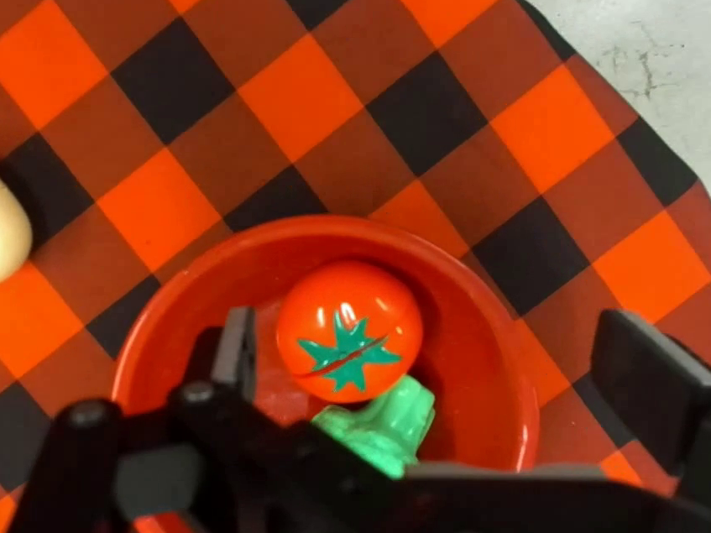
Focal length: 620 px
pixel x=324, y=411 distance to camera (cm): 26
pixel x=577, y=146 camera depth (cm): 28
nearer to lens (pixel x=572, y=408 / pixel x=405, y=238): pixel x=405, y=238
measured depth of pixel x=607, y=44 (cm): 100
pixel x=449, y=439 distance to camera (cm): 27
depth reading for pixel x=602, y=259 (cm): 29
